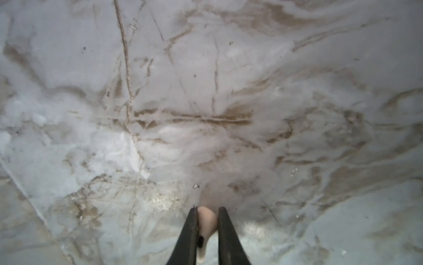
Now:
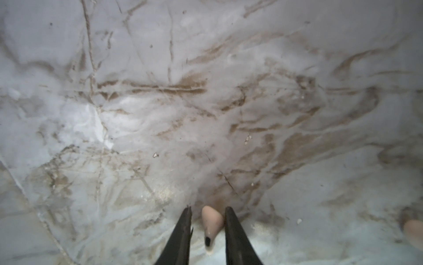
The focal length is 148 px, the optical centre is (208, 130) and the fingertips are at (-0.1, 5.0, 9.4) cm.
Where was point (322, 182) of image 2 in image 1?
[367, 214]
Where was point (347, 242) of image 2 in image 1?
out of view
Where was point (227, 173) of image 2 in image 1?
[271, 204]
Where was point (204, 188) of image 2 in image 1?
[247, 220]
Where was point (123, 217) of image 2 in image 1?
[158, 249]
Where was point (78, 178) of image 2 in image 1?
[109, 209]
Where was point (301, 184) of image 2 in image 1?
[347, 216]
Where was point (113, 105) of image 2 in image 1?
[151, 134]
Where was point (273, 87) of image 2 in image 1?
[321, 121]
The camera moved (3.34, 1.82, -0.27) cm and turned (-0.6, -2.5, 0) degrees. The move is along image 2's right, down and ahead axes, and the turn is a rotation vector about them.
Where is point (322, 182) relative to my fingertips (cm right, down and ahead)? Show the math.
In image 1: (367, 214)
Lens distortion: small
With the camera's turn undone = (367, 214) rotated by (0.6, 2.5, 0) degrees = (381, 216)
Parallax in x = 381 - 322 = 59 px
Pixels from centre = 381 - 208 = 173 px
Depth = (focal length × move right - pixels from centre × move ahead) / parallax = (148 × 3.34 - 173 × (-0.27)) / 59 = (494.32 - (-46.71)) / 59 = 541.03 / 59 = 9.2 cm
Right of the camera ≈ 7.1 cm
Down from the camera ≈ 3.0 cm
From the fingertips = (right, down, depth) - fingertips = (7.1, 3.0, 9.2) - (-0.1, 5.0, 9.4) = (7.2, -2.0, -0.2) cm
Would the fingertips close on that exact spot? no
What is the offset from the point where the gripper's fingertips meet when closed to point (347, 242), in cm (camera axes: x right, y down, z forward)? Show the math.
In image 1: out of view, so can't triangulate
Depth by eye ≈ 9.2 cm
Right of the camera ≈ 8.7 cm
Down from the camera ≈ 6.5 cm
From the fingertips = (right, down, depth) - fingertips = (8.7, 6.5, 9.2) - (-0.1, 5.0, 9.4) = (8.8, 1.5, -0.2) cm
Would the fingertips close on that exact spot? no
